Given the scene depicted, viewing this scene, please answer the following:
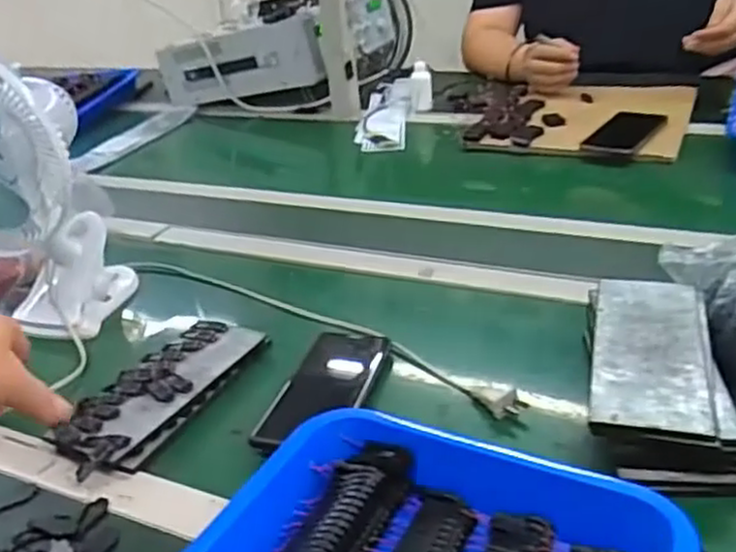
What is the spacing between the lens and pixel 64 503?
55.0 cm

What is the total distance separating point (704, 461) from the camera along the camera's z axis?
0.507 m

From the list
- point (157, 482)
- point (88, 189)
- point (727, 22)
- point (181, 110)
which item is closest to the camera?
point (157, 482)

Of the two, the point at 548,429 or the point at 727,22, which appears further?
the point at 727,22

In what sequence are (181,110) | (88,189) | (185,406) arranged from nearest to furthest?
(185,406), (88,189), (181,110)

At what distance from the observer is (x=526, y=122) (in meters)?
1.214

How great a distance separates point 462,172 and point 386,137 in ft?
1.013

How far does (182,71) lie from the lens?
1506 millimetres

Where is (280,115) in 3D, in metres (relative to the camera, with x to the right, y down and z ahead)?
(-0.174, -0.318, 1.475)

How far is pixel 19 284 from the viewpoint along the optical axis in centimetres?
82.1

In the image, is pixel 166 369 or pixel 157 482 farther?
pixel 166 369

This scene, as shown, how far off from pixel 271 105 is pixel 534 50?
20.15 inches

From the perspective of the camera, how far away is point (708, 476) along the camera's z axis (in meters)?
0.505

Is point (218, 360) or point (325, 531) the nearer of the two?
point (325, 531)

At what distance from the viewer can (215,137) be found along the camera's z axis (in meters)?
1.523

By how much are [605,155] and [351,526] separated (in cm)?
77.6

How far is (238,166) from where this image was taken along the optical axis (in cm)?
153.3

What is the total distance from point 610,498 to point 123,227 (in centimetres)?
81.3

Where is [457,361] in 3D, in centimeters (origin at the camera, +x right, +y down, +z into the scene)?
(8.6, 8.2, 71.2)

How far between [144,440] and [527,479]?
11.75 inches

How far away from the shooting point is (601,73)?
155.3cm

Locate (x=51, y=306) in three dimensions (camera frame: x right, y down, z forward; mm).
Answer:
(-335, 32, 785)

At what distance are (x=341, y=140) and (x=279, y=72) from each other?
17.6cm
